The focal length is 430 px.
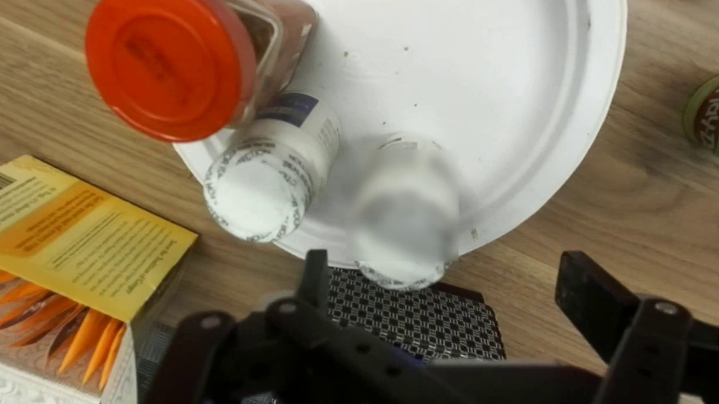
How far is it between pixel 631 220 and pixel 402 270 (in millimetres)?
159

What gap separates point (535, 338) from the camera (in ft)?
0.948

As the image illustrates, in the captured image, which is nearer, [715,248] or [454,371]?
[454,371]

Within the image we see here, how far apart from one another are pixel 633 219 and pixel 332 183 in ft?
0.563

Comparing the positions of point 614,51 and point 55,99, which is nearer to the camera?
point 614,51

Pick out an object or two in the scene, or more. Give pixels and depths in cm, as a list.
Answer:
- tray (484, 69): 21.2 cm

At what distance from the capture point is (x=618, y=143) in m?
0.224

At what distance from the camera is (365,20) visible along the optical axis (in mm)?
208

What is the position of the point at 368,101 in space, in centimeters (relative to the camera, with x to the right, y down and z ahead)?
(0.5, -5.3, 22.6)

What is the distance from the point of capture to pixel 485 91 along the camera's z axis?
0.217 m

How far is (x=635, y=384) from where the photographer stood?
7.9 centimetres

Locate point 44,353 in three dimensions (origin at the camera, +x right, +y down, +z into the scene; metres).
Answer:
(-0.167, 0.081, 0.230)

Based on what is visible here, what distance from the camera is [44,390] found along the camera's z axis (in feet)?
0.767

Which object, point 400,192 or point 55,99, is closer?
point 400,192

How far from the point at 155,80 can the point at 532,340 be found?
0.275 metres

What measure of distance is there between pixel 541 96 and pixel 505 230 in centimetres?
7.1

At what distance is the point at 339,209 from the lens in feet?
0.817

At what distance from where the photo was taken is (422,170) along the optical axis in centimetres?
18.2
